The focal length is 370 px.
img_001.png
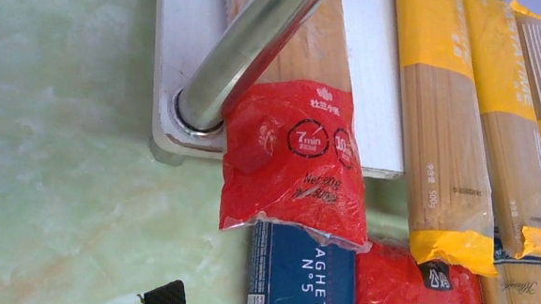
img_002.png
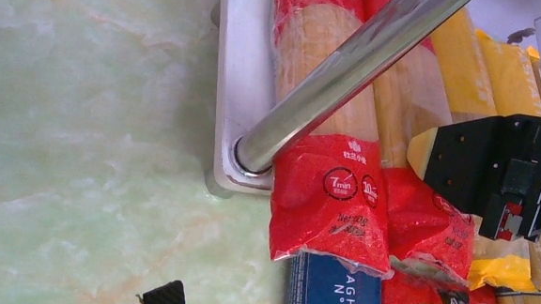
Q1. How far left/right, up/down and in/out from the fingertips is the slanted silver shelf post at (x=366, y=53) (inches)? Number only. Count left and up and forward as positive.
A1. (-1.0, +1.9, +2.7)

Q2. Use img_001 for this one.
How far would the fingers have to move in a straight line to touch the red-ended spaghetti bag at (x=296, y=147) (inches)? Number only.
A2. 3.6

